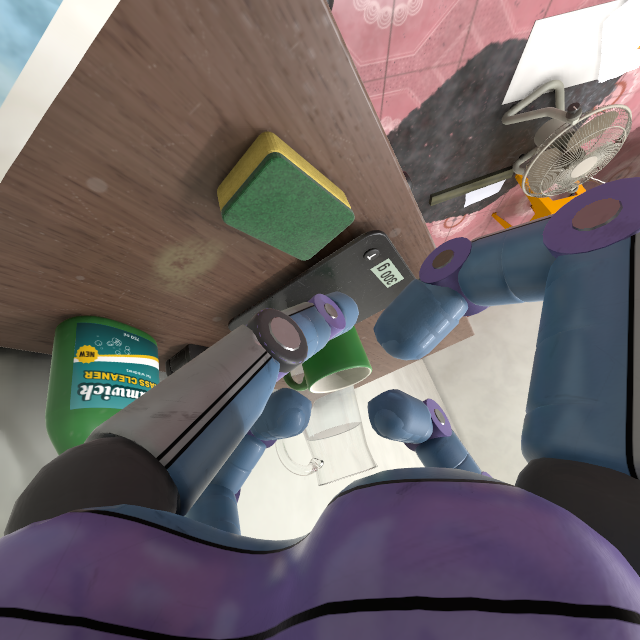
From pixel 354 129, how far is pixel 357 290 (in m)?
0.196

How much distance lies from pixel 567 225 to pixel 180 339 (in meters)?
0.418

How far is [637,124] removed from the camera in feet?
4.794

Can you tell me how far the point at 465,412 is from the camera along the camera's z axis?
2.558 m

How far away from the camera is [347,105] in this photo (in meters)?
0.218

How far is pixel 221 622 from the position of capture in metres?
0.038

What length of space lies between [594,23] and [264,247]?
4.775 ft

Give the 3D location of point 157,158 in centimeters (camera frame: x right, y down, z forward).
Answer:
(-10.9, -10.8, 21.2)

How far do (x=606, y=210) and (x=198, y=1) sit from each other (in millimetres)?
199

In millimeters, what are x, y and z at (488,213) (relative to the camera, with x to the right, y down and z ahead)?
(916, -579, 1720)

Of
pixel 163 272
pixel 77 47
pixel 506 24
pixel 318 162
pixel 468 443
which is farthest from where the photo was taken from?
pixel 468 443

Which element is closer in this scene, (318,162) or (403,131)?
(318,162)

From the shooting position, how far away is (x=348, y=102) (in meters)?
0.216

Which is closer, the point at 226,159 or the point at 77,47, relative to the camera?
the point at 77,47

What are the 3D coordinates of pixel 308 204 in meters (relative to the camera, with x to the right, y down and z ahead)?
(-0.009, -0.088, 0.240)

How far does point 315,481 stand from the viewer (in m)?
0.686

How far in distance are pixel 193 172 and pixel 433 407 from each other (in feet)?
0.724

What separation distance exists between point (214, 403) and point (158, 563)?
0.100ft

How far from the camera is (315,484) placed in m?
0.681

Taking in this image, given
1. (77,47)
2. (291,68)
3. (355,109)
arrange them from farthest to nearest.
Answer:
(355,109), (291,68), (77,47)

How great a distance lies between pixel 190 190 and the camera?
0.238 meters

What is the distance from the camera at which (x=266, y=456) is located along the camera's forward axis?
59.6 centimetres
